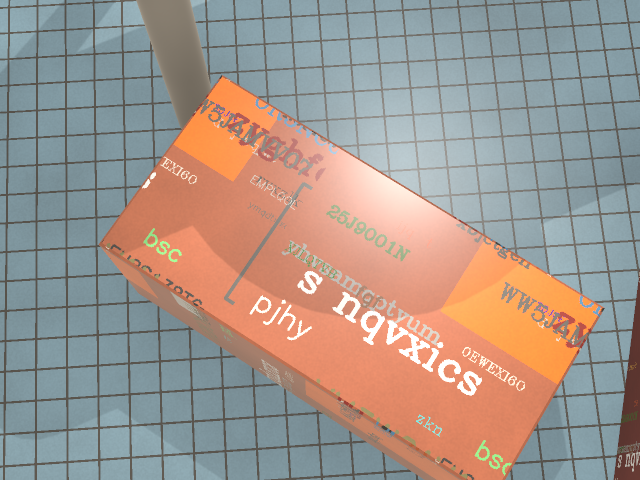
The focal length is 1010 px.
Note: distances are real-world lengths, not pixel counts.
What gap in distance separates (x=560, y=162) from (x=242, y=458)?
0.159m

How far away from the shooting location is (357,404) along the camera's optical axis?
0.923 feet

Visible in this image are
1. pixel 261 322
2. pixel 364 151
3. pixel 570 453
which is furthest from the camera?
pixel 364 151

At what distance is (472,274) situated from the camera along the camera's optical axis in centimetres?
29.1

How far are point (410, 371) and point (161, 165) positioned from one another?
0.311ft

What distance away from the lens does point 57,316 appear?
1.179 feet

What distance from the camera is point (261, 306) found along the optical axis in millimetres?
288

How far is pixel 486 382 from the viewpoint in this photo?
0.283 meters

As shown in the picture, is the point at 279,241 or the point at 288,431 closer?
the point at 279,241

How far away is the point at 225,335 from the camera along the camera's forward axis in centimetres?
31.0

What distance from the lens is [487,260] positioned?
0.292 metres

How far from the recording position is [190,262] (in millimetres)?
291

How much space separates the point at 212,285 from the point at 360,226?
4.6cm

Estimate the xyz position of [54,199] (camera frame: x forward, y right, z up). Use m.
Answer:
(0.371, -0.098, 0.015)

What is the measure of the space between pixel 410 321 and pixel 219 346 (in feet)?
0.309

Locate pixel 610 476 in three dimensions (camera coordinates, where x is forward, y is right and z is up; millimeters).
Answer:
(347, 100, -82)

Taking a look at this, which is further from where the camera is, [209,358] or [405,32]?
[405,32]

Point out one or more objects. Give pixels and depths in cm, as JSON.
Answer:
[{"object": "box", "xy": [350, 289], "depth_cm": 29.0}]
